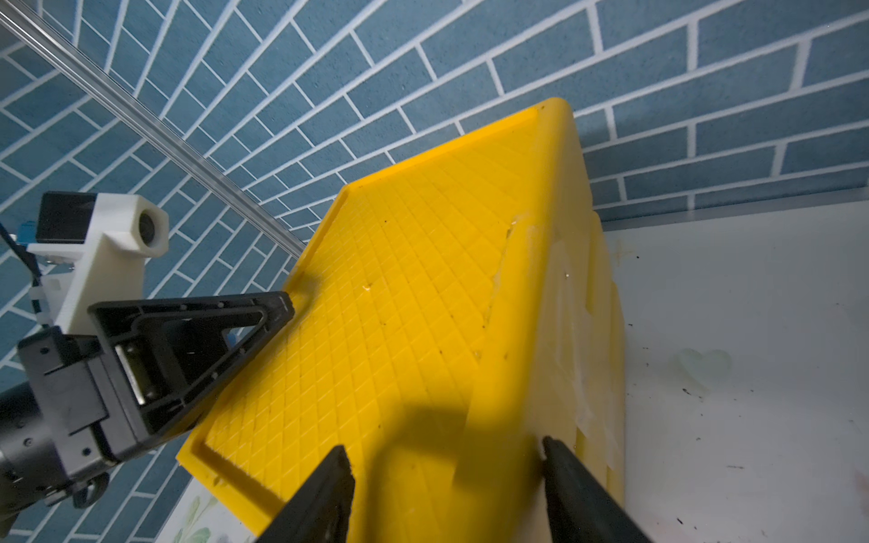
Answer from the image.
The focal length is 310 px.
how far is the bright yellow plastic pulled-out drawer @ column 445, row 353 away from the gripper tips
Use cm. Round it.
3 cm

